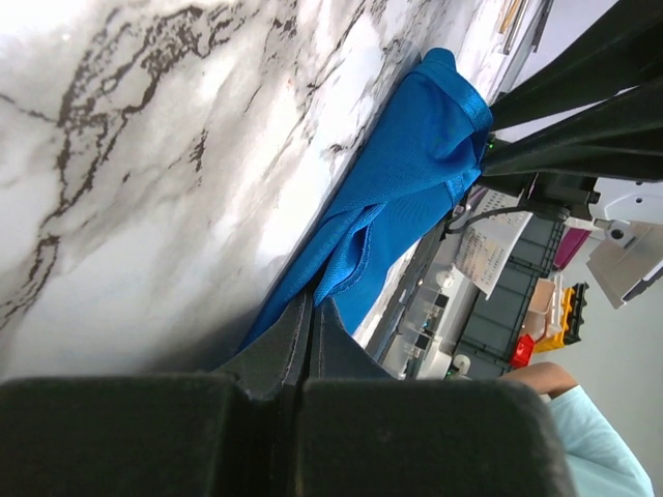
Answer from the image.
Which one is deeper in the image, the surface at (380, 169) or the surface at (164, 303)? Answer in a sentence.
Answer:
Looking at the surface at (164, 303) and the surface at (380, 169), the one further back is the surface at (380, 169).
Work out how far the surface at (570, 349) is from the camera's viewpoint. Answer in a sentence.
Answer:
The photo places the surface at (570, 349) at a depth of 2.365 meters.
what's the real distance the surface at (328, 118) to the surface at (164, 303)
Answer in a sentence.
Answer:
The surface at (328, 118) and the surface at (164, 303) sit about 0.070 meters from each other.
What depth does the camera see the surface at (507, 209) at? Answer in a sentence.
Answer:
The surface at (507, 209) lies at roughly 0.523 meters from the camera.
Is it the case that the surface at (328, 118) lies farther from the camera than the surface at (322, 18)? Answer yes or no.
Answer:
yes
